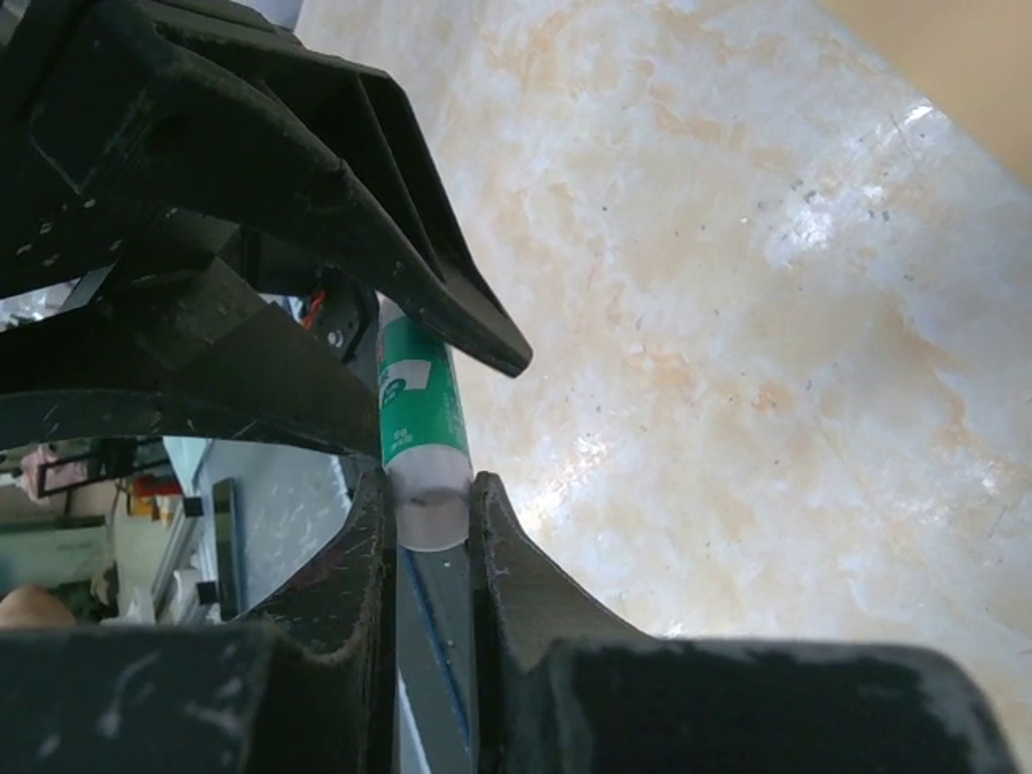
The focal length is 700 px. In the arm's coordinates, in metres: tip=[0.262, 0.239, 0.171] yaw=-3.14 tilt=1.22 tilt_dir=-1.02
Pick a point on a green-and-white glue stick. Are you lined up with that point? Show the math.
Green-and-white glue stick: at (424, 450)
Going straight down, the gripper lands at: (823, 468)
Offset right in the image ≈ 0.005 m, ignoring height (the point only appears left of the landing spot because of the viewpoint)
Offset up in the image ≈ 0.008 m
Image right, in the arm's axes = (cos(yaw), sin(yaw)) = (cos(-3.14), sin(-3.14)) = (-1.000, -0.002)
Image up, in the arm's axes = (-sin(yaw), cos(yaw)) = (0.002, -1.000)
Move = offset right × image right + offset up × image up = 0.005 × (-1.000, -0.002) + 0.008 × (0.002, -1.000) = (-0.005, -0.008) m
New position = tip + move = (0.262, 0.239) + (-0.005, -0.008) = (0.257, 0.231) m
Length of the move = √((-0.005)² + (-0.008)²) = 0.009 m
Lined up (within 0.02 m)? 0.009 < 0.02, so yes
